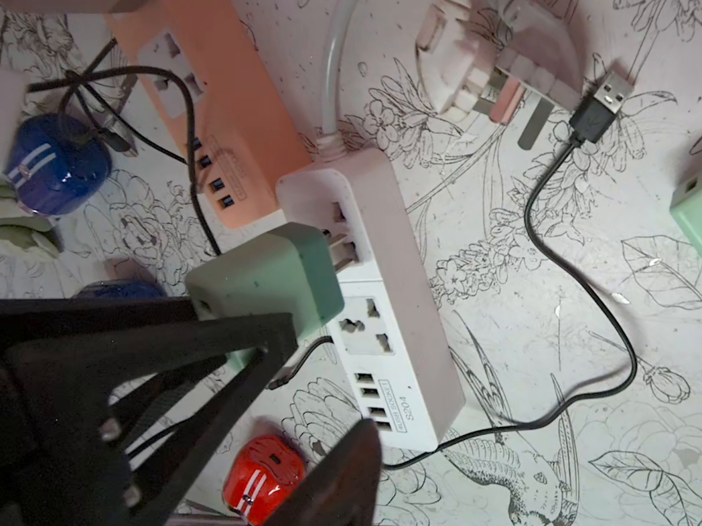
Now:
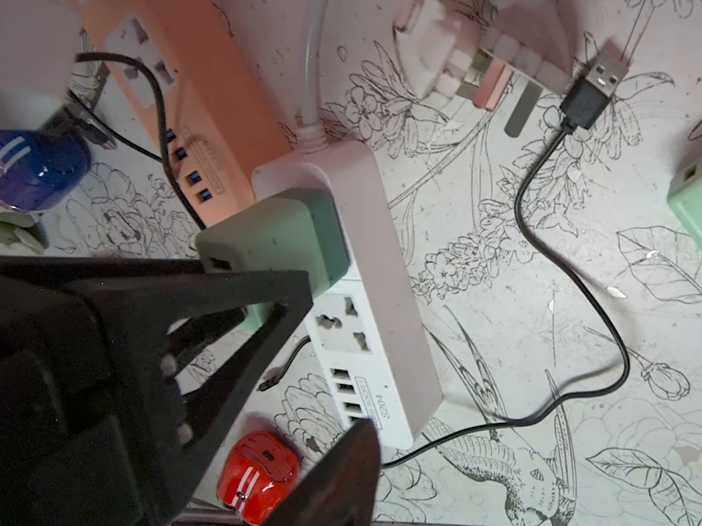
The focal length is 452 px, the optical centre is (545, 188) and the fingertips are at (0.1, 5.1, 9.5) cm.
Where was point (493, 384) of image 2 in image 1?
[499, 388]
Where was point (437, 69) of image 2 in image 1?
[456, 85]
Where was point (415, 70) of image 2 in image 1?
[436, 86]
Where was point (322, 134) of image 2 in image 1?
[340, 143]
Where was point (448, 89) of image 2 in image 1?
[466, 104]
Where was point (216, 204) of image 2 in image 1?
[238, 211]
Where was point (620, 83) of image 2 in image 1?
[626, 100]
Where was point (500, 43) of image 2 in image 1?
[516, 63]
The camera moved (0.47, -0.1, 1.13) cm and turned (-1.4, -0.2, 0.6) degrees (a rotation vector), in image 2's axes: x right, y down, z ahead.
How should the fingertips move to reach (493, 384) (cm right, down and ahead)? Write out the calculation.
Match in image 1: (499, 388)
Lens distortion: small
With the camera's turn undone = (499, 388) rotated by (1.4, 0.2, -0.6) degrees = (503, 375)
Parallax in x = 503 - 493 = 10 px
Pixels from centre = 503 - 545 = -42 px
Depth = (focal length * move right - pixels from centre * move ahead) / parallax = (452 * 0.47 - (-42) * 1.13) / 10 = (212.44 - (-47.46)) / 10 = 259.9 / 10 = 26.0 cm
Right of the camera: about -3.0 cm
Down from the camera: about 10.5 cm
From the fingertips = (right, down, depth) - fingertips = (-3.0, 10.5, 26.0) - (0.1, 5.1, 9.5) = (-3.1, 5.4, 16.5) cm
Between the fingers? no
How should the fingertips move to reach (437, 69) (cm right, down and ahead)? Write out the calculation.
Match in image 1: (456, 85)
Lens distortion: small
With the camera's turn undone = (456, 85) rotated by (1.4, 0.2, -0.6) degrees = (456, 74)
Parallax in x = 456 - 437 = 19 px
Pixels from centre = 456 - 545 = -89 px
Depth = (focal length * move right - pixels from centre * move ahead) / parallax = (452 * 0.47 - (-89) * 1.13) / 19 = (212.44 - (-100.57)) / 19 = 313.01 / 19 = 16.5 cm
Right of the camera: about -3.9 cm
Down from the camera: about -4.0 cm
From the fingertips = (right, down, depth) - fingertips = (-3.9, -4.0, 16.5) - (0.1, 5.1, 9.5) = (-4.0, -9.1, 7.0) cm
Between the fingers? no
